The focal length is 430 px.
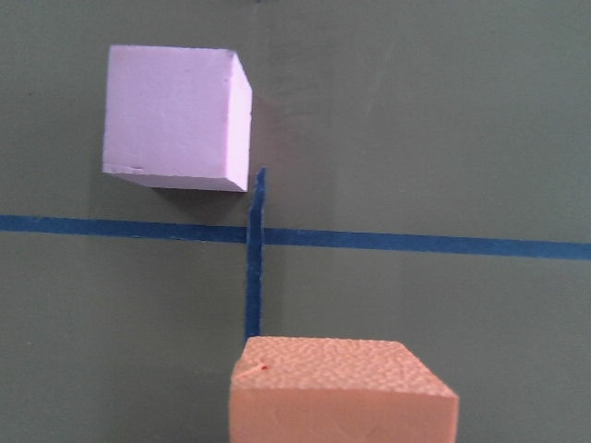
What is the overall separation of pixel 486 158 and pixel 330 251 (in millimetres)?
103

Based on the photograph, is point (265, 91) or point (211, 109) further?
point (265, 91)

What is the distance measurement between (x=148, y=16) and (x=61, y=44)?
54 mm

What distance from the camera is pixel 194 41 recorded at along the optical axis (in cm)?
24.8

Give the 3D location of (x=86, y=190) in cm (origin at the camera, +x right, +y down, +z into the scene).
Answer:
(-12.1, -1.9, 24.8)

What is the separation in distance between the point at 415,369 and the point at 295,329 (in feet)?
0.439

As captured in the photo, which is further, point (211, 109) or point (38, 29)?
point (38, 29)

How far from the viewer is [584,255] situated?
24.0 centimetres

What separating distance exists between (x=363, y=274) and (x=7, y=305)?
0.207 meters

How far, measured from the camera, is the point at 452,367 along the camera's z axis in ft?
0.790

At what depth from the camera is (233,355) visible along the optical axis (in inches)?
9.59

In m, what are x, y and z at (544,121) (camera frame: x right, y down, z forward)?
(0.141, -0.058, 0.242)

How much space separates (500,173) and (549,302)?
0.077 m

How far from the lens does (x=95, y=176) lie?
24.8 centimetres

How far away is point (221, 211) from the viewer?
9.66 inches

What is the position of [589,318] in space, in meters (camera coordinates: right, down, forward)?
(0.165, 0.054, 0.239)

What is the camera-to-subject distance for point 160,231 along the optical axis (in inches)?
9.69

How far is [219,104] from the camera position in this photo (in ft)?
0.605

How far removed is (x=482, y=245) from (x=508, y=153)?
54 millimetres

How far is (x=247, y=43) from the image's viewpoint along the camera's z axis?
0.810 ft

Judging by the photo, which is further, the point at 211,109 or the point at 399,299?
the point at 399,299
